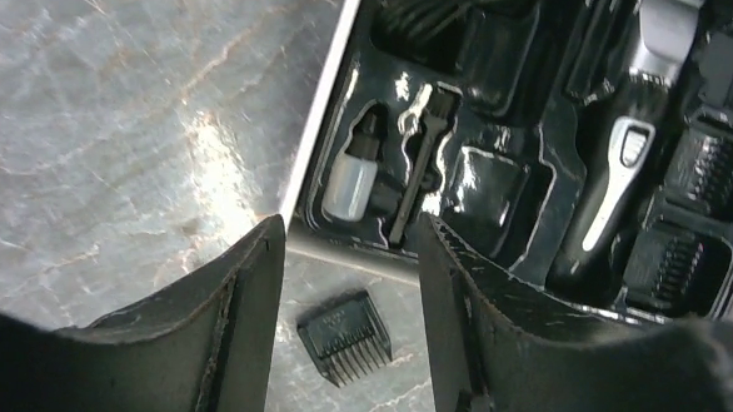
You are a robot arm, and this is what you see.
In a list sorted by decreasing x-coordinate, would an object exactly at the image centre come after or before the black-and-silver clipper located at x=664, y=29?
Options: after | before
after
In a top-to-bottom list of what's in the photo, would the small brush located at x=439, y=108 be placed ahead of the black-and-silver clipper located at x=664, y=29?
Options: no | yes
no
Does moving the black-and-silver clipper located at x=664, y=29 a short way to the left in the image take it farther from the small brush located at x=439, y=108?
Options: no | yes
no
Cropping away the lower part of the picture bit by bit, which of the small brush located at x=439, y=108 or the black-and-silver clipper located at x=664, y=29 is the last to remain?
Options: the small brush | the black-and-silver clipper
the black-and-silver clipper
